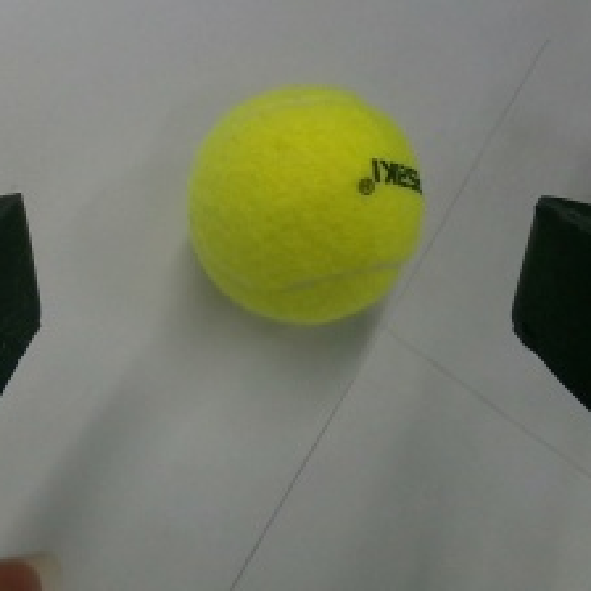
Planning a pinch grasp: is the tennis ball at (x=307, y=204) narrower than the 10 cm finger gap?
yes

What depth would a depth sensor at the camera report for the tennis ball at (x=307, y=204)? I need it in centimetres. Reply in plain English.
13.5 cm from the camera.

